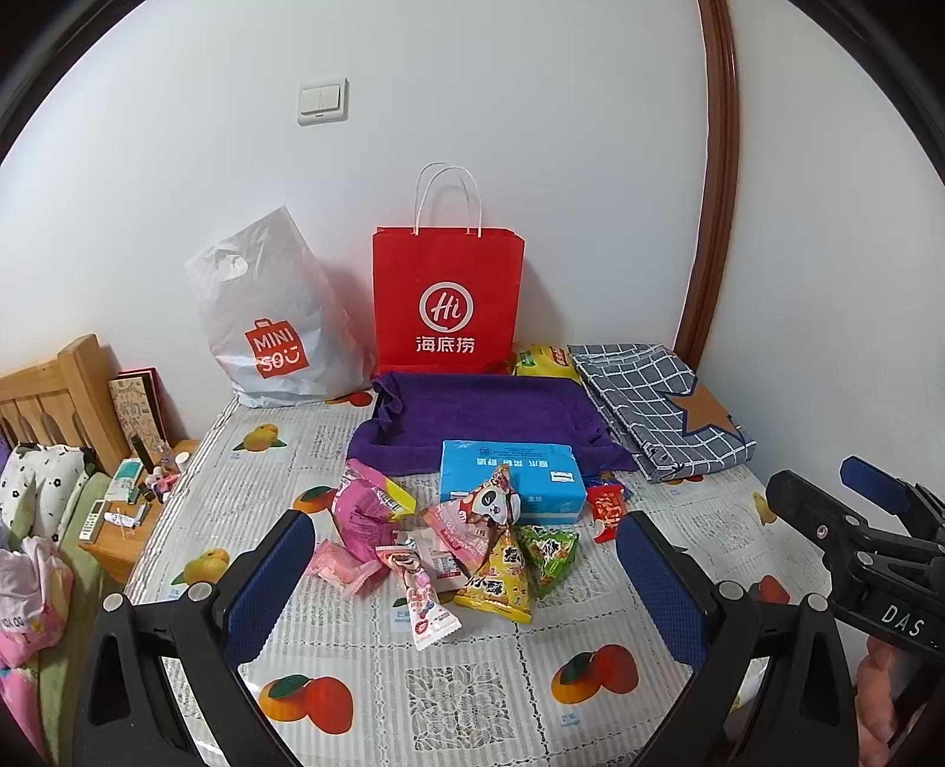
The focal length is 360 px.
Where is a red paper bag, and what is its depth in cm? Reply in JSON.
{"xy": [444, 286], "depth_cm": 53.4}
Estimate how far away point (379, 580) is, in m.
0.31
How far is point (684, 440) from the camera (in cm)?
50.5
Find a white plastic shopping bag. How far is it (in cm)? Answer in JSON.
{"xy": [273, 318], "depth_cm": 46.8}
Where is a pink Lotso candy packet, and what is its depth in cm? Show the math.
Location: (464, 523)
Opposite edges: (445, 543), (518, 498)
Size in the image = √((518 - 445)² + (543 - 498)²) = 86 px
Physical size ≈ 8.0 cm
Depth = focal length × physical size / size in the image = 360 × 8.0 / 86 = 33.5 cm
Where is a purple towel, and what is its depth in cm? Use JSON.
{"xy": [424, 408], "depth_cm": 57.7}
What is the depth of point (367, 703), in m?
0.21
